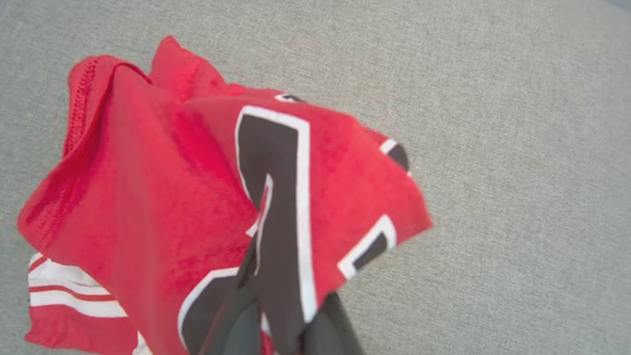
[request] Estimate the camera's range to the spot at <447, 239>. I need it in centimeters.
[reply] Close to 24cm.
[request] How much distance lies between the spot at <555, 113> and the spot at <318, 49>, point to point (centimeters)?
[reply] Just about 18cm.
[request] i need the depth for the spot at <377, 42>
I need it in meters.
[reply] Maybe 0.27m.
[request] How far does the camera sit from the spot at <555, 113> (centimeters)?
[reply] About 28cm from the camera.
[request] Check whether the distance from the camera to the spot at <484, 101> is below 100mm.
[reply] No.
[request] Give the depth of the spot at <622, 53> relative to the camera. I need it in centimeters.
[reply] Estimated at 32cm.
